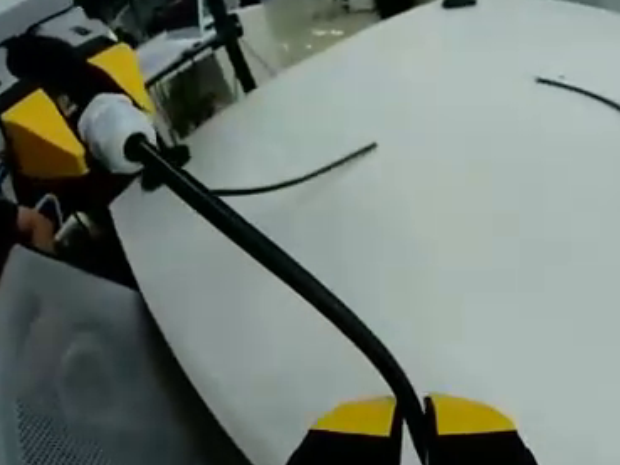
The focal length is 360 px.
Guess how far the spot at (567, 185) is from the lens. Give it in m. It's roughly 0.271 m from the lens.
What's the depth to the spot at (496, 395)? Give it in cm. Roughly 18.7 cm from the viewpoint.
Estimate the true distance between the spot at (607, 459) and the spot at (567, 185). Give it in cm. Straight line: 25.1 cm.
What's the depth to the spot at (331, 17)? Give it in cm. Estimated at 400.2 cm.
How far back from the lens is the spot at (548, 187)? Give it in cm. Approximately 27.9 cm.
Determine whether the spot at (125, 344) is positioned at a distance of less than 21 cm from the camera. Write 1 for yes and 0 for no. 0
